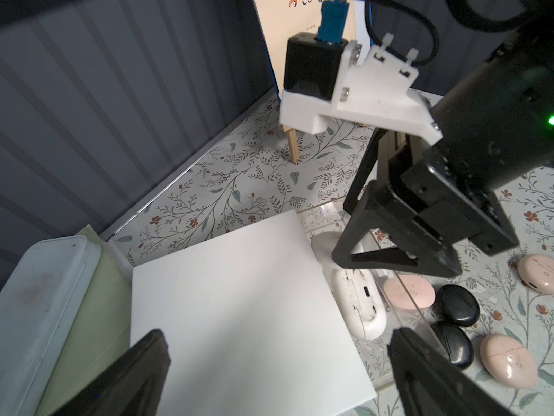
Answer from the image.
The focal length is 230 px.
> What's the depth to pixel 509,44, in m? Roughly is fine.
0.10
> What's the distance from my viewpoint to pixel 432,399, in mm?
73
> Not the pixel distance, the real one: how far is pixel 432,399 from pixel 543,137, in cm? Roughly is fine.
11
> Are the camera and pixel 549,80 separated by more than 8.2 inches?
Nope.
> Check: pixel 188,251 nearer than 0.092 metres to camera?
Nope.
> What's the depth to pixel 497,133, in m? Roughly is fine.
0.11
